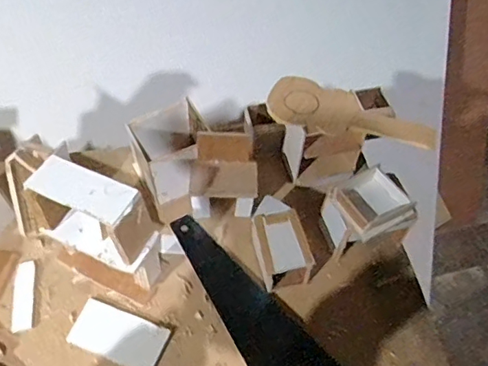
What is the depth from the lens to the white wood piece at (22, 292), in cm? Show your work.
Edges: (25, 261), (21, 331)
True size parallel to the image plane ≈ 8.0 cm
Size in the image = √((25 - 21)² + (331 - 261)²) = 70 px
Focal length ≈ 490 px
Depth = focal length × true size / size in the image = 490 × 8.0 / 70 = 56.0 cm
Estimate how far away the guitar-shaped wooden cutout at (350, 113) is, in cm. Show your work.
Edges: (267, 97), (437, 137)
True size parallel to the image plane ≈ 20.8 cm
Size in the image = √((437 - 267)² + (137 - 97)²) = 175 px
Depth = focal length × true size / size in the image = 490 × 20.8 / 175 = 58.2 cm
